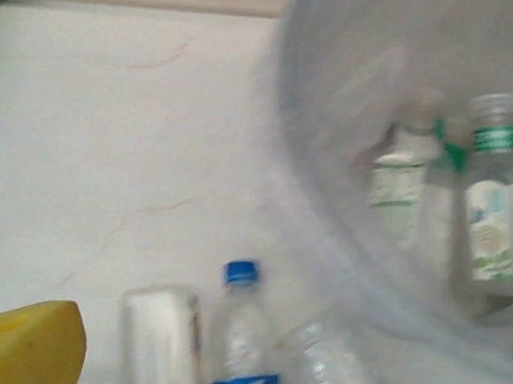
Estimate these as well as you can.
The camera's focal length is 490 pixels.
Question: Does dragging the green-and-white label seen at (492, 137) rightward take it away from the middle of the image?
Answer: yes

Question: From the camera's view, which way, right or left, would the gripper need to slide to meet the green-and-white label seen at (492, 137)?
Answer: right

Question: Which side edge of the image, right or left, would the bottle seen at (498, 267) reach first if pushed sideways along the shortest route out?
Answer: right

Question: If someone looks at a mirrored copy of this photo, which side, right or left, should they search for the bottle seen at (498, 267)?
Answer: left

